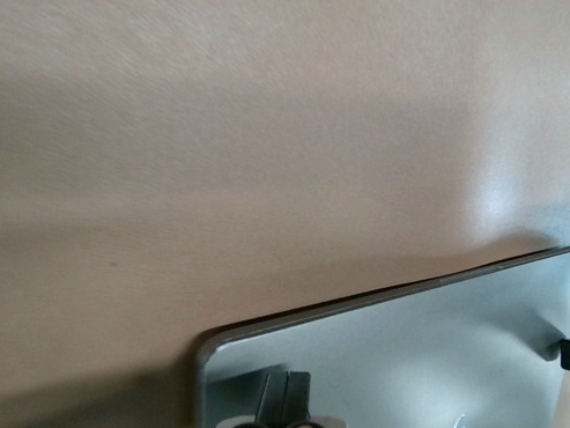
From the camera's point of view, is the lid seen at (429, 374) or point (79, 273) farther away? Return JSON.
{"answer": "lid seen at (429, 374)"}
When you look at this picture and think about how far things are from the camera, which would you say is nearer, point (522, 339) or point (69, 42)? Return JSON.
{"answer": "point (69, 42)"}
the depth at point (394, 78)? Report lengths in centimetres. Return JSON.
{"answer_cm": 18.0}
